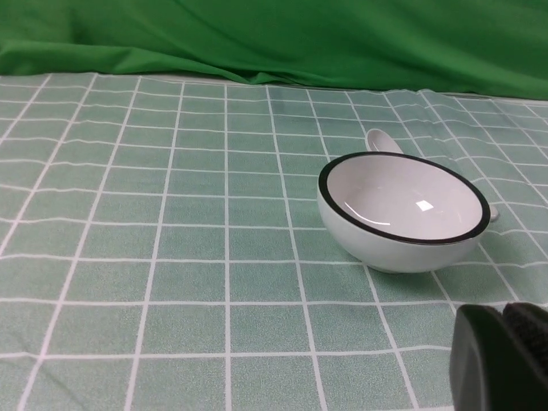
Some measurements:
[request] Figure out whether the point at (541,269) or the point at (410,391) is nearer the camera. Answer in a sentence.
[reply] That would be the point at (410,391).
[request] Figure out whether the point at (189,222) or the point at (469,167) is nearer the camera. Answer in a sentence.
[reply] That would be the point at (189,222).
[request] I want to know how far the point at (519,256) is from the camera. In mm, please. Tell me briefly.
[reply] Approximately 378 mm.
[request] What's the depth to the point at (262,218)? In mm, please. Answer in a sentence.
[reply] I'd say 391 mm.
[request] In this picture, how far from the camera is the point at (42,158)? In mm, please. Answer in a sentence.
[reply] I'd estimate 431 mm.
